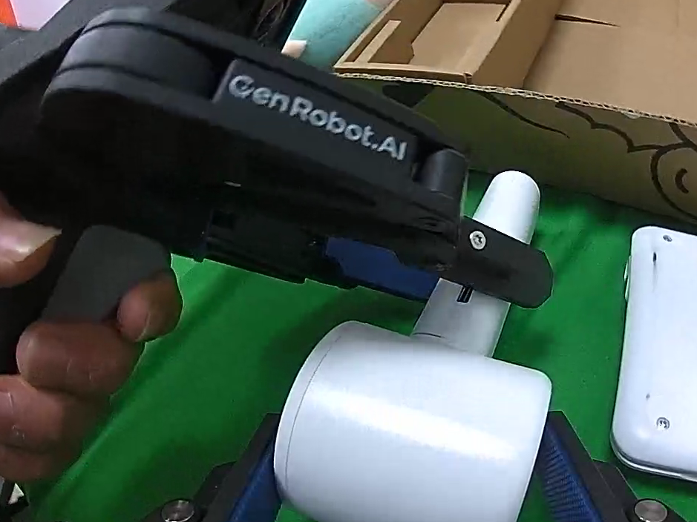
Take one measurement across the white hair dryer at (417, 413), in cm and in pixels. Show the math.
Actual size ≈ 5.9 cm
Edge pixels: (299, 372), (536, 455)
Size in the image = √((536 - 299)² + (455 - 372)²) = 251 px
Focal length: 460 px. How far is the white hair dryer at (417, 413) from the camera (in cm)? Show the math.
Depth = focal length · actual size / size in the image = 460 · 5.9 / 251 = 10.8 cm
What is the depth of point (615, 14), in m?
0.273
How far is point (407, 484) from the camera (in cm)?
9.6
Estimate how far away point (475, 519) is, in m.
0.094
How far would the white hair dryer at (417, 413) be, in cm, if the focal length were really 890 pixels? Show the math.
Depth = focal length · actual size / size in the image = 890 · 5.9 / 251 = 20.9 cm
